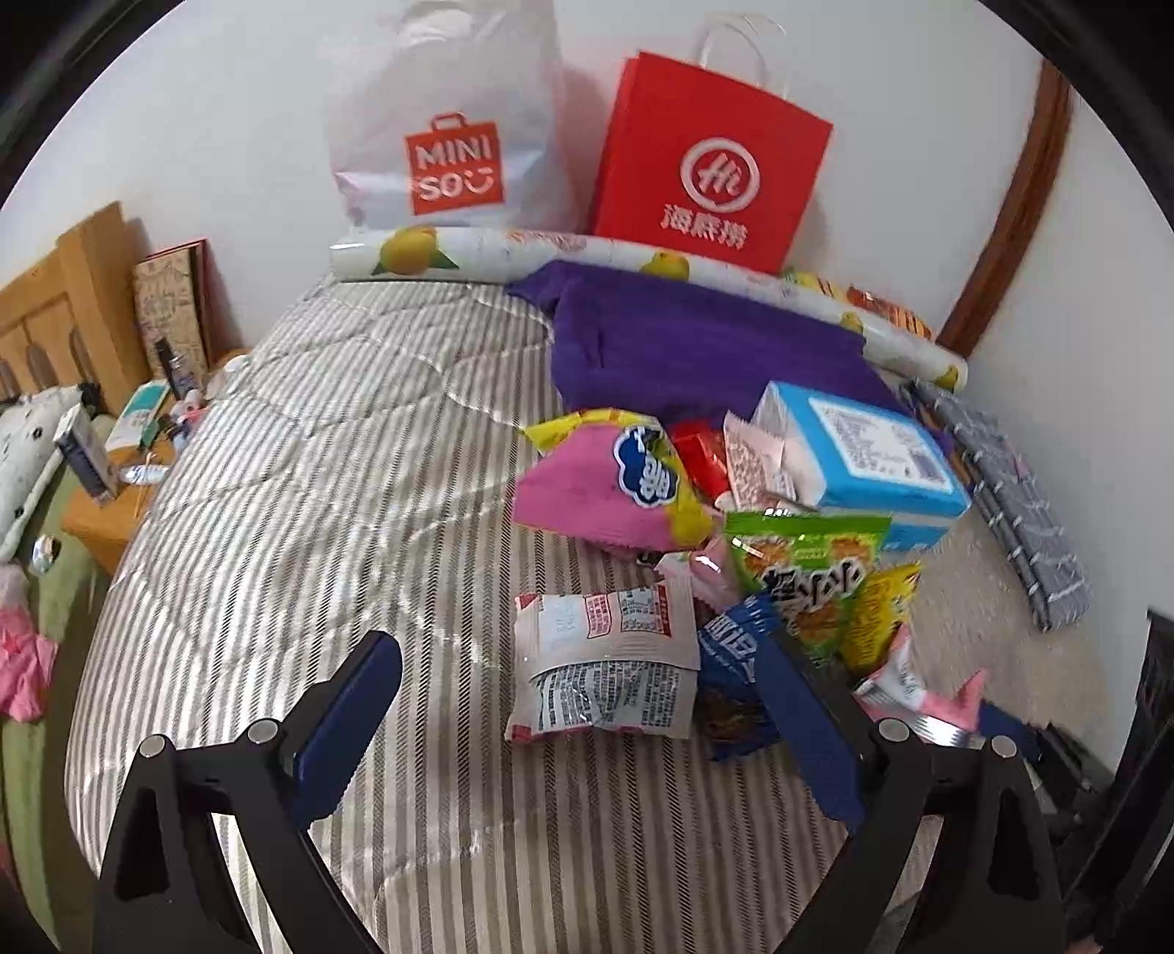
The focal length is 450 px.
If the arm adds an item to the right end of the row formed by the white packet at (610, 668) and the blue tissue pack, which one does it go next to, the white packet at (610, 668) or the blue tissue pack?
the blue tissue pack
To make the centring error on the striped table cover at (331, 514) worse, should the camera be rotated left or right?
right
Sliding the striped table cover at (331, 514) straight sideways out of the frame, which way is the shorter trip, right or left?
left
